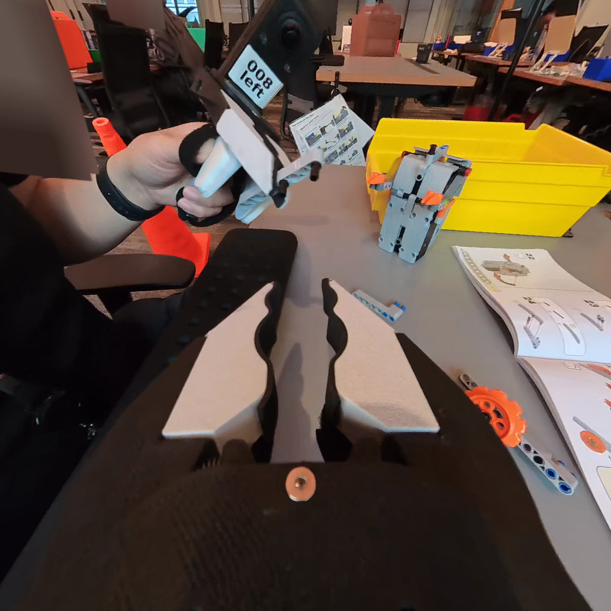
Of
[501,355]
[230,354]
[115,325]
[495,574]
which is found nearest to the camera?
[495,574]

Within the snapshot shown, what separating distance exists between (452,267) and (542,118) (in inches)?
151.03

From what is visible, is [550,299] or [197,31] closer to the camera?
[550,299]

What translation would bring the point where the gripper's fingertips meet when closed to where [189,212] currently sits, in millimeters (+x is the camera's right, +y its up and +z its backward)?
(-110, 76, -93)

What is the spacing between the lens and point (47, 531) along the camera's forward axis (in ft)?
0.44

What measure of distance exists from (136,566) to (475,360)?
0.27 meters

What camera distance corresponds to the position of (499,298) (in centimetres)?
26.9

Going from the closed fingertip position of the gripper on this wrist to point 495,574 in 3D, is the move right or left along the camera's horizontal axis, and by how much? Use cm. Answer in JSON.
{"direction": "right", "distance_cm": 3.1}

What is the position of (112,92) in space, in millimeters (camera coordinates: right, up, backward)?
(-1225, 1350, -1624)

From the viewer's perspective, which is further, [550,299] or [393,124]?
[393,124]

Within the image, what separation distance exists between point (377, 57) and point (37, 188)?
263.8 cm

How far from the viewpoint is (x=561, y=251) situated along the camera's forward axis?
14.05 inches

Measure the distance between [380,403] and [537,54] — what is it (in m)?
4.35

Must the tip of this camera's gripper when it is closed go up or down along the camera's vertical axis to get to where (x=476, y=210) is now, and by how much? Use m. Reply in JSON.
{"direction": "up", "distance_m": 0.121}

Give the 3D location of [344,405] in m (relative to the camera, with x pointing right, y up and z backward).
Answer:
(0.011, -0.027, -0.070)

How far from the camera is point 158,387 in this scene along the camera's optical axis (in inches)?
2.94

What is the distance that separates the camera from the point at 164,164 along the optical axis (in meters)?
0.23

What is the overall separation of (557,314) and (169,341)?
14.31 inches

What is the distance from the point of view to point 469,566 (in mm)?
40

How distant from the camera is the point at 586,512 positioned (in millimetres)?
159

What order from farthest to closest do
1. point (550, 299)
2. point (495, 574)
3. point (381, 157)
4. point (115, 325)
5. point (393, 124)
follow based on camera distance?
point (381, 157) → point (393, 124) → point (115, 325) → point (550, 299) → point (495, 574)

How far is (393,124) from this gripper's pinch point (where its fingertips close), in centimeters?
46.8

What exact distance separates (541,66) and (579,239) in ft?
11.46

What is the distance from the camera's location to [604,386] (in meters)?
0.21

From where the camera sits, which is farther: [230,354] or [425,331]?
[425,331]

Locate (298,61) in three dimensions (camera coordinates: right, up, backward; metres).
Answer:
(-0.006, 0.207, -0.218)

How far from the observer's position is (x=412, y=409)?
0.224ft
